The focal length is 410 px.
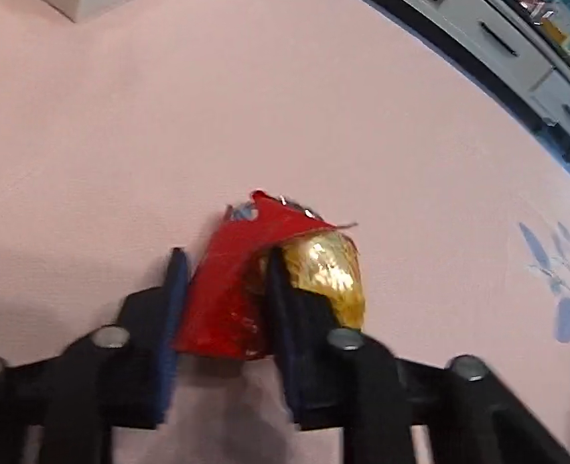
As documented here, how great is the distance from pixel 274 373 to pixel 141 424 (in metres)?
0.066

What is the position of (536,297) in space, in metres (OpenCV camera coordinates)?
(0.168, 0.050, 0.236)

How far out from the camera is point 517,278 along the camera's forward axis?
23.2 cm

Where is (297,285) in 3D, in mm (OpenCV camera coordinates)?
(3, 15, 113)

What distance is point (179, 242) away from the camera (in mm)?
134

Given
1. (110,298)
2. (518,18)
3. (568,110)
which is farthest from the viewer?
(568,110)

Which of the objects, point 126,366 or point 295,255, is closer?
point 126,366

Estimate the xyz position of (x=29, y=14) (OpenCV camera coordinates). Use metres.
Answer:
(-0.115, -0.096, 0.141)

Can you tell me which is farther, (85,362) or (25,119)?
(25,119)

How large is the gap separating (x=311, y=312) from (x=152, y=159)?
0.280 ft

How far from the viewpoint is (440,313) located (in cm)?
18.2

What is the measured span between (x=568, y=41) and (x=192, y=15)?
2.080 meters

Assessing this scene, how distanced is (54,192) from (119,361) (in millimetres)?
71

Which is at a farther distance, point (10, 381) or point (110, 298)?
point (110, 298)

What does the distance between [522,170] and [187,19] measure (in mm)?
296

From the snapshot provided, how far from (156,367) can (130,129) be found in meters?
0.100

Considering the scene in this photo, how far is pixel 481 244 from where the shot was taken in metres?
0.227

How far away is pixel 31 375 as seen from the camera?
0.230 ft

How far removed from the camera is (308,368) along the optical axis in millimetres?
80

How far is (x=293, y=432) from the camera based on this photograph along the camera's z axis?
124mm

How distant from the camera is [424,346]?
0.550ft

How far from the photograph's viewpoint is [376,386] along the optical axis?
7.2cm

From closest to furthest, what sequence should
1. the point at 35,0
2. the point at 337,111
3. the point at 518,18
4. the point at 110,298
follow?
the point at 110,298 < the point at 35,0 < the point at 337,111 < the point at 518,18
